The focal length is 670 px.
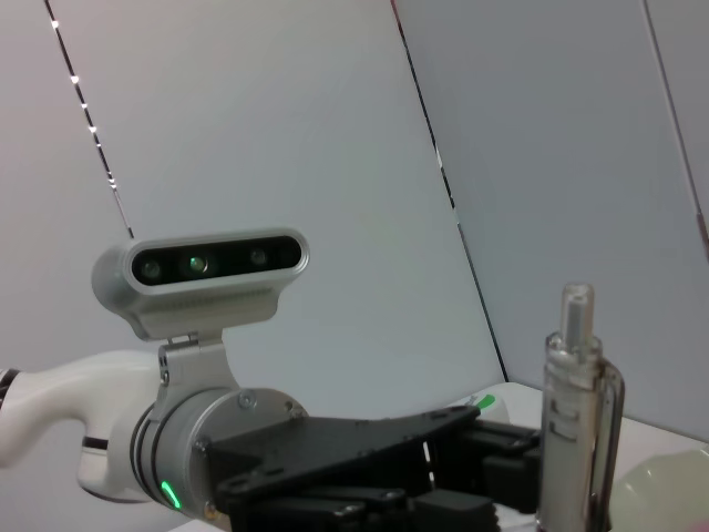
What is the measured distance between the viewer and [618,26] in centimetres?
53.9

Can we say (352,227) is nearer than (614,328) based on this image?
No

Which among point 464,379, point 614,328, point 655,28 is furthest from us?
point 464,379

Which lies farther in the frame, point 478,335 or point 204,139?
point 478,335

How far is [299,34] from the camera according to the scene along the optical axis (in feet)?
2.756

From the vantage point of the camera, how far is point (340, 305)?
2.819 ft

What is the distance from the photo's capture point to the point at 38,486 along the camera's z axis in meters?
0.769

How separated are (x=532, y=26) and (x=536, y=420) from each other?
1.389 ft

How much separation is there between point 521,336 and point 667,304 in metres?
0.268

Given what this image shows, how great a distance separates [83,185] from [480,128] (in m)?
0.459

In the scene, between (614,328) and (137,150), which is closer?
(614,328)

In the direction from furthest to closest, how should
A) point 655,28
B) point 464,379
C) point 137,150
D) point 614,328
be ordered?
1. point 464,379
2. point 137,150
3. point 614,328
4. point 655,28

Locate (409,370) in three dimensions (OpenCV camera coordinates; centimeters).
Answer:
(6.3, 13.6, 88.6)

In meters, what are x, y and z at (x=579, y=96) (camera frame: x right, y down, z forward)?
(0.195, -0.153, 0.606)

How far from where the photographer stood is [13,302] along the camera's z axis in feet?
2.475

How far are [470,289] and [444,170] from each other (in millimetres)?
165

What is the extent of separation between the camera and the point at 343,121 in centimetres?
85.7

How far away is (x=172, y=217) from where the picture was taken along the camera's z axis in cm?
80.0

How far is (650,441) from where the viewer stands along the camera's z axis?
0.644 meters

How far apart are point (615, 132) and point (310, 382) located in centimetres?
47.0

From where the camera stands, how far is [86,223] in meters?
0.775

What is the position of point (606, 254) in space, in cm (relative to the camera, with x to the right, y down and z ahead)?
(23.4, -1.3, 64.5)

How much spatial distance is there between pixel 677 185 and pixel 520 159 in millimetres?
206
